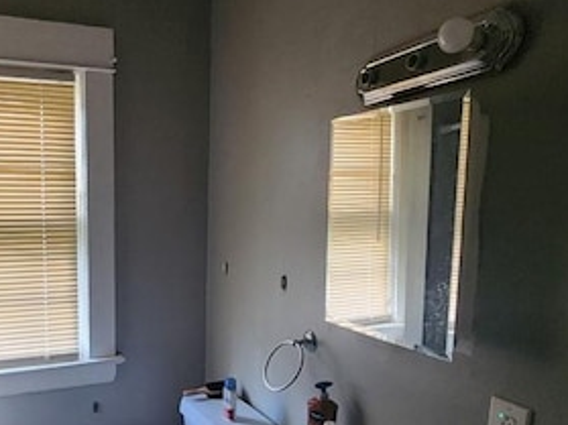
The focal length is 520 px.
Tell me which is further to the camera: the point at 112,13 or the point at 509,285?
the point at 112,13

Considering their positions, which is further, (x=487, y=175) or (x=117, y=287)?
(x=117, y=287)

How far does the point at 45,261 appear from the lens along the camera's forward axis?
6.10 feet

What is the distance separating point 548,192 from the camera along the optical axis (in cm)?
101

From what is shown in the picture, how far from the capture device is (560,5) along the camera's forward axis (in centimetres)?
102

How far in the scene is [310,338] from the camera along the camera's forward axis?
1.55m

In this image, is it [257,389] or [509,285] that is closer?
[509,285]

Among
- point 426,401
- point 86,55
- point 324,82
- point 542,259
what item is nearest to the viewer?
point 542,259

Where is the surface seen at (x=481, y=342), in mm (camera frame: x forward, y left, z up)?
(1097, -385, -272)

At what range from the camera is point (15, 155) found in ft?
5.93

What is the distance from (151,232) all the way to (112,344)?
474 mm

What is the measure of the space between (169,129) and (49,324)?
902mm

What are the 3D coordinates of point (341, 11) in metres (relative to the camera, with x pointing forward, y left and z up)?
(1.50, -0.13, 0.51)

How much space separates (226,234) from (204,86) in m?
0.61

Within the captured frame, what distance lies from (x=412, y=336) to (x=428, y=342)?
48 millimetres

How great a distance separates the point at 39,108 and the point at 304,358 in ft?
4.26

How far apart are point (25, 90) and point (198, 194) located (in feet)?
2.47

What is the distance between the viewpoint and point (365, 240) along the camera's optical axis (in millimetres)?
1364

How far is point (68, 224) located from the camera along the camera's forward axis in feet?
6.25

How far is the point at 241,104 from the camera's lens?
77.0 inches

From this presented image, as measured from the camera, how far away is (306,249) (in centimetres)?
160

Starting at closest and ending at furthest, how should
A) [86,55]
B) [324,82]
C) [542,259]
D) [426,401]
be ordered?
1. [542,259]
2. [426,401]
3. [324,82]
4. [86,55]

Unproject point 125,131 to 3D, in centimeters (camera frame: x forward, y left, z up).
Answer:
(199, 62, 30)
